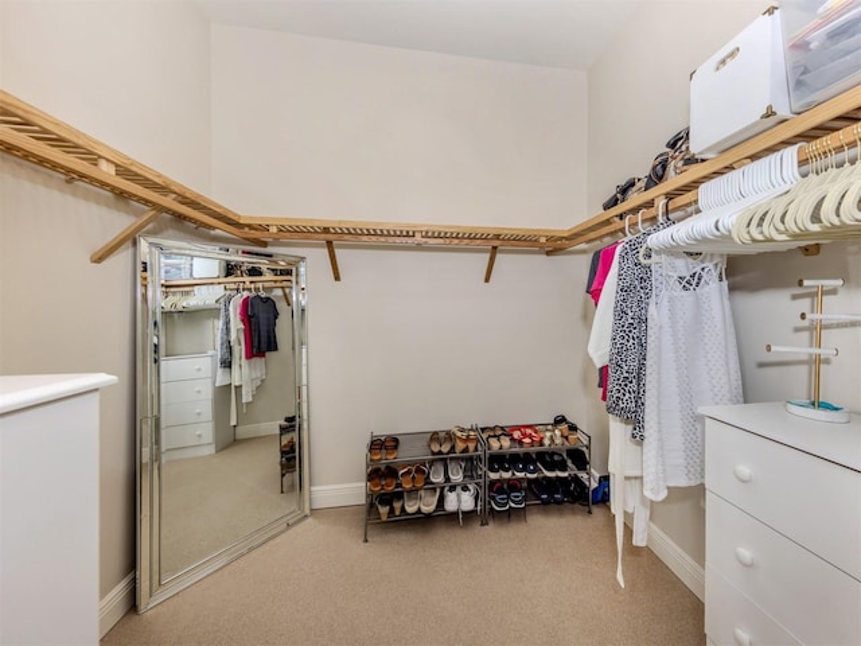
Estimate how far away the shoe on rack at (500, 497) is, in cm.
193.3
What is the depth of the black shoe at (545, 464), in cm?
201.9
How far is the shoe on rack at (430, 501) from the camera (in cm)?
187.2
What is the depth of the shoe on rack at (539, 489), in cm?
205.1
